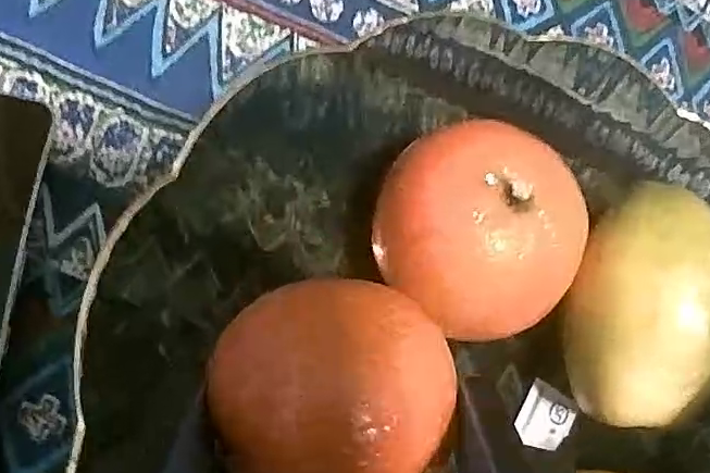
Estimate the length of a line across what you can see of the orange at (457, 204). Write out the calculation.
True span ≈ 5.9 cm
Edges: (401, 155), (561, 296)
Apparent span = √((561 − 401)² + (296 − 155)²) = 213 px
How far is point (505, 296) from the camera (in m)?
0.172
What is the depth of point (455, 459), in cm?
10.9
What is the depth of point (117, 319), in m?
0.150
